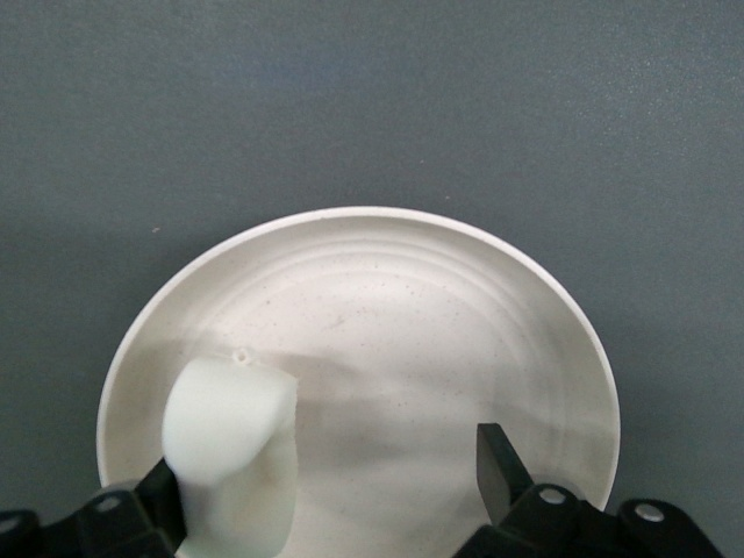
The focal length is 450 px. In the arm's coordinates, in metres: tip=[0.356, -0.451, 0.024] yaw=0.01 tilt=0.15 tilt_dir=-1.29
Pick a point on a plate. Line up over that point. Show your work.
Plate: at (420, 330)
Where the gripper would land: (348, 414)
Gap right in the image ≈ 0.030 m
Gap up in the image ≈ 0.037 m
Image right, in the arm's axes = (cos(yaw), sin(yaw)) = (cos(0.01), sin(0.01)) = (1.000, 0.010)
Image up, in the arm's axes = (-sin(yaw), cos(yaw)) = (-0.010, 1.000)
Move = gap right · image right + gap up · image up = 0.030 · (1.000, 0.010) + 0.037 · (-0.010, 1.000) = (0.030, 0.037) m
Target = tip + move = (0.356, -0.451) + (0.030, 0.037) = (0.386, -0.414) m
Length of the move = √(0.030² + 0.037²) = 0.048 m
Lined up before the move (within 0.02 m)? 0.048 ≥ 0.02, so no
